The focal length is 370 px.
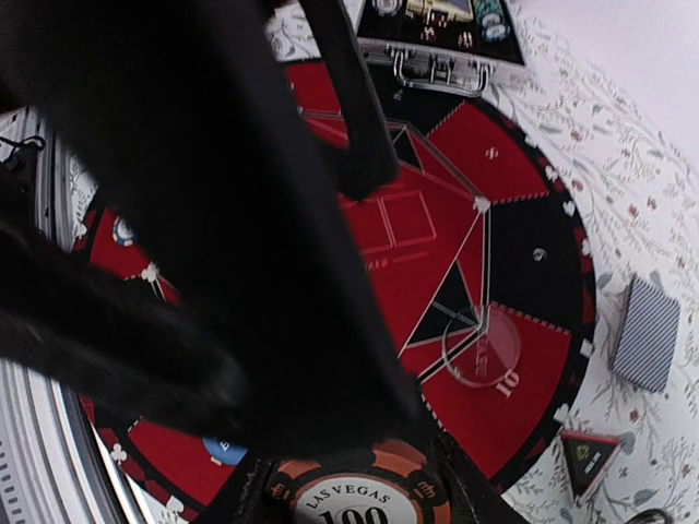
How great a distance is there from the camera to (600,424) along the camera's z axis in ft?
0.77

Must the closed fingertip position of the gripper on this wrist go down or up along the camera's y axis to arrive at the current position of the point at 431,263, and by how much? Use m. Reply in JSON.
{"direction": "up", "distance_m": 0.049}

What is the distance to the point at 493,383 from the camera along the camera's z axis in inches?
9.73

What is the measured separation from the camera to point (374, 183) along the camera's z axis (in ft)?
0.33

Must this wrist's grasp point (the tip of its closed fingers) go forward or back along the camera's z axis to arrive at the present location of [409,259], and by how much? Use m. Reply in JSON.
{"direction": "forward", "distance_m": 0.196}

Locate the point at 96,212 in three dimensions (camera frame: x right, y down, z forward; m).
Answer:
(-0.251, -0.047, 0.308)

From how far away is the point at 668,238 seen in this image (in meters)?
0.30

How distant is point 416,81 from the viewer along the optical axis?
0.36 metres

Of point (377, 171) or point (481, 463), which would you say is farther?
point (481, 463)

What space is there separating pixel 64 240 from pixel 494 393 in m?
0.41

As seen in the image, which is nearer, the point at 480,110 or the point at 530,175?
the point at 530,175

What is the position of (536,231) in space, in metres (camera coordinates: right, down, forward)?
(0.164, -0.025, 0.300)

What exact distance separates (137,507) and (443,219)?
1.124 feet

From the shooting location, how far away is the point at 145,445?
0.742ft

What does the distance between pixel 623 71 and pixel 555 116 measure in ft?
0.71

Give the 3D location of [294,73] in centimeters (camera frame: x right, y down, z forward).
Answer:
(-6.4, -20.9, 38.1)

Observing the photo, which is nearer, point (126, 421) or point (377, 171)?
point (377, 171)

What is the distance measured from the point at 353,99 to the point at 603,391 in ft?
0.97

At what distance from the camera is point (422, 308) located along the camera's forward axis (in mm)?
273

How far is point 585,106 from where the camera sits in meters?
0.38

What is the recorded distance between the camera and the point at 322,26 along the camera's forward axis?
82 mm

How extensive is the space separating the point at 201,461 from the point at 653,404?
1.225 ft

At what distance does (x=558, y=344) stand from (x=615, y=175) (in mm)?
216

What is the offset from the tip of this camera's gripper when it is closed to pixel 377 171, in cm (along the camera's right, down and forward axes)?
(0.6, -7.6, 0.6)

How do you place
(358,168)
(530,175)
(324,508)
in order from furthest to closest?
(530,175) > (358,168) > (324,508)

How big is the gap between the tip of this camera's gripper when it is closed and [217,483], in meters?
0.19

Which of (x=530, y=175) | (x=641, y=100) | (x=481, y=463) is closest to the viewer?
(x=481, y=463)
